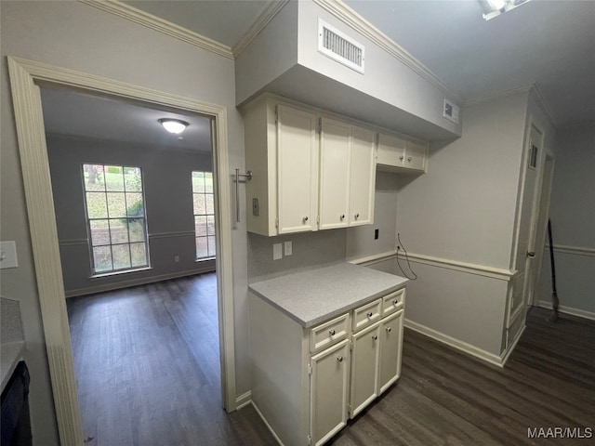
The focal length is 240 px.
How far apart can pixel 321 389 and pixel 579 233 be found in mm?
4069

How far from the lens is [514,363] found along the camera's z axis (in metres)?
2.28

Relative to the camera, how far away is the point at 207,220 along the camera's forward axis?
539 cm

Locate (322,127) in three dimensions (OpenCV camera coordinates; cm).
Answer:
(18, -69, 171)

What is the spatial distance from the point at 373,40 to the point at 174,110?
128 cm

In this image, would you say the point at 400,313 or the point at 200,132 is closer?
the point at 400,313

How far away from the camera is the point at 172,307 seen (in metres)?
3.52

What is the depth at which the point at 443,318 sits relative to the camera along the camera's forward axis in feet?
8.61

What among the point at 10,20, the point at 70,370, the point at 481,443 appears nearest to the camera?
the point at 10,20

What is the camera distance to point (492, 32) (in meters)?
1.41

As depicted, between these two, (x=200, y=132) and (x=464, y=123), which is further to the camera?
(x=200, y=132)

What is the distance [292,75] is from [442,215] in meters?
2.22

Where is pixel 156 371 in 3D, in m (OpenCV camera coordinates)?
(-1.31, 1.38, 2.20)

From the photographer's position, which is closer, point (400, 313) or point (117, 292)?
point (400, 313)

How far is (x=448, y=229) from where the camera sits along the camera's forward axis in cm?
257

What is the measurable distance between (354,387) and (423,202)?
6.85ft

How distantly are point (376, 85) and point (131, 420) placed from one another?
113 inches

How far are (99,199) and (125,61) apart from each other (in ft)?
12.8

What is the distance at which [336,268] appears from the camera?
2.24 metres

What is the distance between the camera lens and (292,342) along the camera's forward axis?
1.37m

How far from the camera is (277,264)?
1935mm

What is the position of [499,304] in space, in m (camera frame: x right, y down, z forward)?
(1.91, 0.77, 2.24)

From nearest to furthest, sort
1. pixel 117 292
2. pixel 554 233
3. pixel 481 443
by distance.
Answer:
pixel 481 443 < pixel 554 233 < pixel 117 292
